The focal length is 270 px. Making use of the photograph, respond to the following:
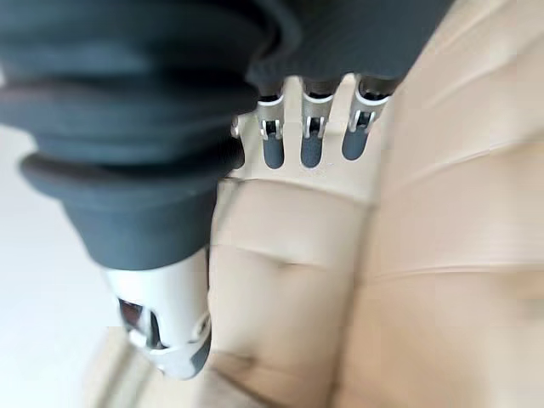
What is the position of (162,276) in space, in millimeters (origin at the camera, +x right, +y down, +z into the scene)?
(-24, 15, 68)

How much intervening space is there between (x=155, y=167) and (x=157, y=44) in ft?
0.068

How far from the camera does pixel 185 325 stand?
87mm

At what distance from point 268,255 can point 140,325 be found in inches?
20.89

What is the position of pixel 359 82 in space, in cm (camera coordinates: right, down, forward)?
(4.0, -5.3, 10.7)

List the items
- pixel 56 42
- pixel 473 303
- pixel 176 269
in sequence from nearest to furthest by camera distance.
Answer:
pixel 56 42, pixel 176 269, pixel 473 303

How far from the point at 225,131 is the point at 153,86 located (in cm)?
1.9

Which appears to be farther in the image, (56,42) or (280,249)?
(280,249)

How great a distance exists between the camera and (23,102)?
1.80 inches

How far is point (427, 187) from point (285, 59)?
49.6 centimetres

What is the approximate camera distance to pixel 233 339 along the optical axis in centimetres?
51.8

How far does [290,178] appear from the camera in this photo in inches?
27.31

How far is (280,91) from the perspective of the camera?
0.397 ft

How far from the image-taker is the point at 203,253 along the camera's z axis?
76 mm

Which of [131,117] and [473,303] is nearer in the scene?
[131,117]

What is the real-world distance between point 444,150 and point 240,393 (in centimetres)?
55.8

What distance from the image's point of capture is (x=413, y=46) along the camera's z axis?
0.061 m

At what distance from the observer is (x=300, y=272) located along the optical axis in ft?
1.911

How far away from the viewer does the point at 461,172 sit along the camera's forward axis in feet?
1.388

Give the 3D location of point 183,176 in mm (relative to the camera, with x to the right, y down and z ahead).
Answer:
(-16, -8, 54)

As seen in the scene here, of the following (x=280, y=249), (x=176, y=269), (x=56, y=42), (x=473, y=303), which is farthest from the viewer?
(x=280, y=249)

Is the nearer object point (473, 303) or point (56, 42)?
point (56, 42)

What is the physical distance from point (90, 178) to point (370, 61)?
0.067m
